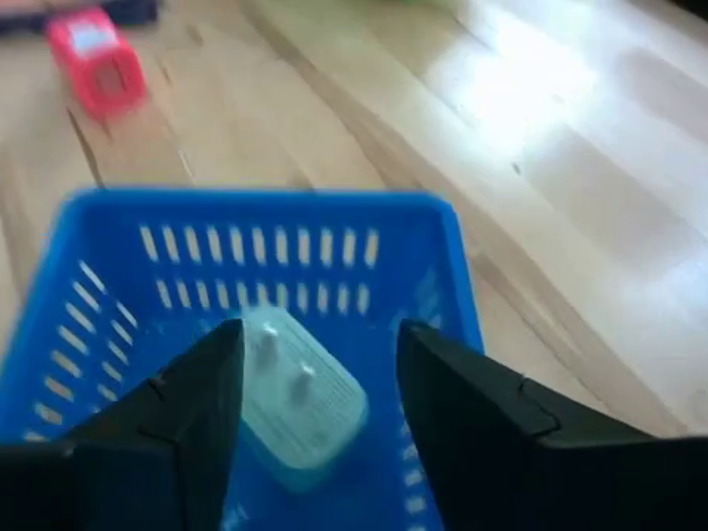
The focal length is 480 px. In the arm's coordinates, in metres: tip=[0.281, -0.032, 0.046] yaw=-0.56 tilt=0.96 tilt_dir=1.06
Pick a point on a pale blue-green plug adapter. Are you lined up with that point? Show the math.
Pale blue-green plug adapter: pixel (294, 397)
Spot straight below the gripper: (328, 376)
Offset right in the image: about -0.009 m
Offset up in the image: about -0.006 m
Image right, in the arm's axes = (cos(yaw), sin(yaw)) = (cos(-0.56), sin(-0.56)) = (0.847, -0.531)
Image up, in the arm's axes = (-sin(yaw), cos(yaw)) = (0.531, 0.847)
Move = offset right * image right + offset up * image up = -0.009 * (0.847, -0.531) + (-0.006) * (0.531, 0.847) = (-0.011, 0.000) m
Goal = tip + move = (0.281, -0.032) + (-0.011, 0.000) = (0.270, -0.032) m
Length of the move = sqrt((-0.011)^2 + 0.000^2) = 0.011 m
Lined up (within 0.02 m)? 0.011 < 0.02, so yes
